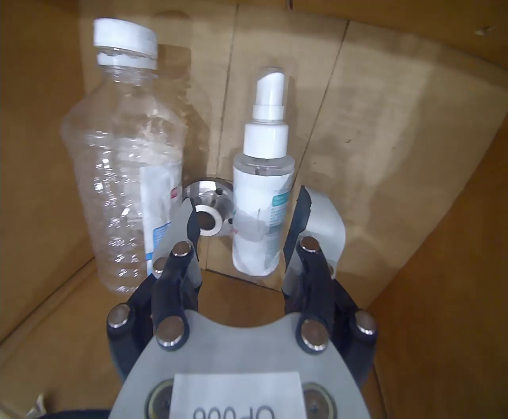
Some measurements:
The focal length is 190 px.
Q1. Find the true width of the spray bottle.
A: 37 mm
B: 9 mm
C: 18 mm
A1. A

Q2. Depth-wise, the small metal flange or the spray bottle: which comes first?
A: the small metal flange
B: the spray bottle
A2. B

Q3. Judging from the image, how far is the spray bottle at (259,206) from the open cardboard box at (397,118)?
A: 51 mm
B: 190 mm
C: 99 mm
D: 27 mm
A3. C

Q4. I'm curious how long the spray bottle is.
A: 564 mm
B: 272 mm
C: 131 mm
A4. C

